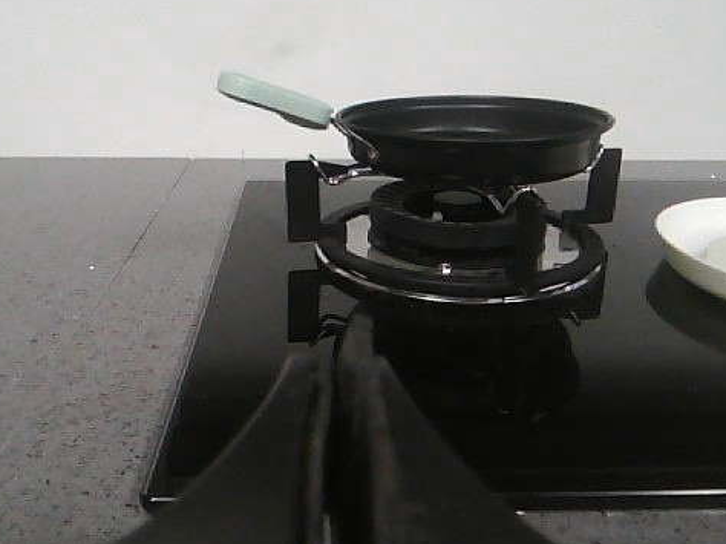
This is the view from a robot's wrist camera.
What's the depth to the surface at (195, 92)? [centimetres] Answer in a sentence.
Seen from the camera, the surface at (195, 92) lies at a depth of 69.2 centimeters.
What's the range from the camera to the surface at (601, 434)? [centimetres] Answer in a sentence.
The surface at (601, 434) appears at a camera distance of 29.5 centimeters.
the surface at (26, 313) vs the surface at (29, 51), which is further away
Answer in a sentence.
Of the surface at (26, 313) and the surface at (29, 51), the one sitting further away is the surface at (29, 51).
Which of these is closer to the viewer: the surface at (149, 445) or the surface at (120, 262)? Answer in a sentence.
Of the surface at (120, 262) and the surface at (149, 445), the one nearer the lens is the surface at (149, 445).
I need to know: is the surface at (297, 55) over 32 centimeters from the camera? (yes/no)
Yes
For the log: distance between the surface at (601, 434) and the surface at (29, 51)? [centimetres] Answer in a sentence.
Taking depth into account, the surface at (601, 434) and the surface at (29, 51) are 59.9 centimeters apart.
